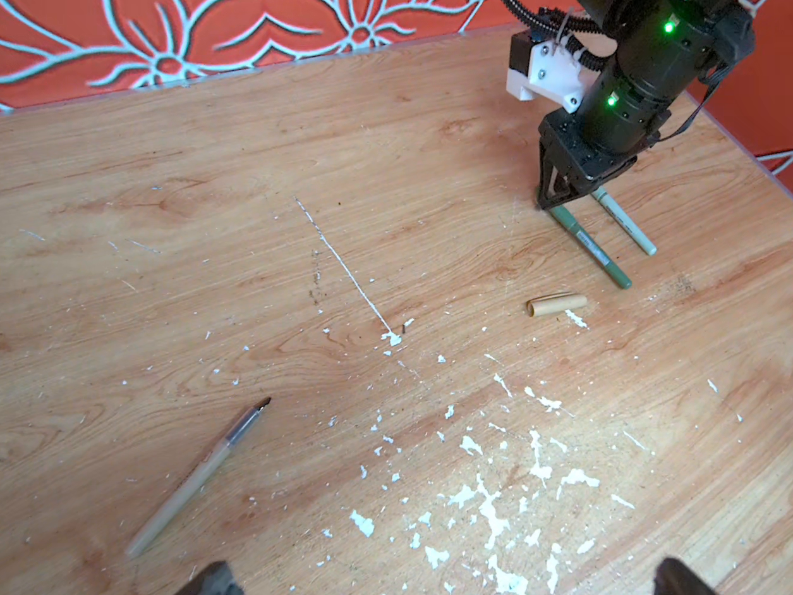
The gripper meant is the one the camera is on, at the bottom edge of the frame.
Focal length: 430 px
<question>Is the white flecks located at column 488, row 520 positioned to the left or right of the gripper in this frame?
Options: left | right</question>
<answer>right</answer>
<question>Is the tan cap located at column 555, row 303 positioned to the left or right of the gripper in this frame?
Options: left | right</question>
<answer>right</answer>
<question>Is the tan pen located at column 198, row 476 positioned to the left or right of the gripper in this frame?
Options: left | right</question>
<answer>left</answer>
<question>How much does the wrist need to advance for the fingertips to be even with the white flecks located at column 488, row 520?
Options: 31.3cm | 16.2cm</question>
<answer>16.2cm</answer>
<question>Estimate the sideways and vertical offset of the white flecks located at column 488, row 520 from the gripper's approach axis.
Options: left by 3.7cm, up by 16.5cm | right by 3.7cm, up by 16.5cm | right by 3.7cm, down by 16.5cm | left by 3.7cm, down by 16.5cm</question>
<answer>right by 3.7cm, down by 16.5cm</answer>
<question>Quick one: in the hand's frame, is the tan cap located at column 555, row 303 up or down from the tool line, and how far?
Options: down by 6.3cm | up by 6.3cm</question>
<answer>down by 6.3cm</answer>
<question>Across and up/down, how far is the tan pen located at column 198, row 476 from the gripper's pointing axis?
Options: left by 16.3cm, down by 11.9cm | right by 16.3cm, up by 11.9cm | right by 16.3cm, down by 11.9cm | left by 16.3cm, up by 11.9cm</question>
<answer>left by 16.3cm, down by 11.9cm</answer>
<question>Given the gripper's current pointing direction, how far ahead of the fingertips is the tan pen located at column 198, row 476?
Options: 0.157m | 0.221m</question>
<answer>0.157m</answer>
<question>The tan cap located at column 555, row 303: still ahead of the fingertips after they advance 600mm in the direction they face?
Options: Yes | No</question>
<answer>No</answer>
